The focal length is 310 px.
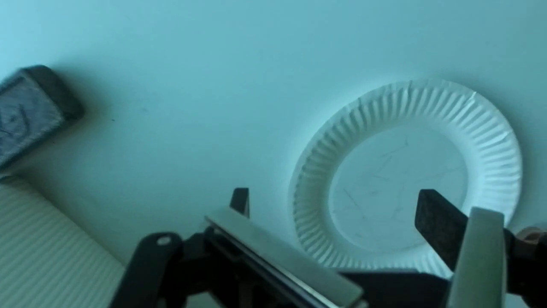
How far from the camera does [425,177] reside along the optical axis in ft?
1.024

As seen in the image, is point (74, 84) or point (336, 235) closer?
point (74, 84)

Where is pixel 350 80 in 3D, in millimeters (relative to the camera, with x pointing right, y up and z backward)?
(67, 66, -278)

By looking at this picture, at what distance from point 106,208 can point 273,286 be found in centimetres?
28.5

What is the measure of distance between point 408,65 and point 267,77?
0.124 m

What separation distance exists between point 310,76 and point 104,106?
184 mm

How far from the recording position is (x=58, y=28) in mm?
256

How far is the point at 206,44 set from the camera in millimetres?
264

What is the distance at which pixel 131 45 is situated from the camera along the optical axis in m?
0.262

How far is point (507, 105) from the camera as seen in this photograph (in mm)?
291

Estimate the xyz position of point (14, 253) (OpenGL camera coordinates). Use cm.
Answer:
(-20.8, -7.8, -25.0)

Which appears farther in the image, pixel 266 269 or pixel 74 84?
pixel 74 84

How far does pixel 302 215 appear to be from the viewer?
0.307 metres

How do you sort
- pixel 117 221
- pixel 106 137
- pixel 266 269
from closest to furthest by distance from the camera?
pixel 266 269
pixel 106 137
pixel 117 221

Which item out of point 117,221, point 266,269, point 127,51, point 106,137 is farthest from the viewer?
point 117,221

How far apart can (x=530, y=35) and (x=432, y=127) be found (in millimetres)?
108

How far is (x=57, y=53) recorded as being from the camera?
262mm

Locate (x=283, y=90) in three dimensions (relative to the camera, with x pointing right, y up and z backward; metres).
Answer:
(0.007, 0.058, -0.279)

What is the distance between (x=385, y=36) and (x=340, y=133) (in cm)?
9.0

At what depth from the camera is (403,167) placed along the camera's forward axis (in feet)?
1.008

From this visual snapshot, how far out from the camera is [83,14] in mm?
253

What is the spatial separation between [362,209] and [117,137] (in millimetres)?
247

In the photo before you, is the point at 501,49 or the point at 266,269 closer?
the point at 266,269
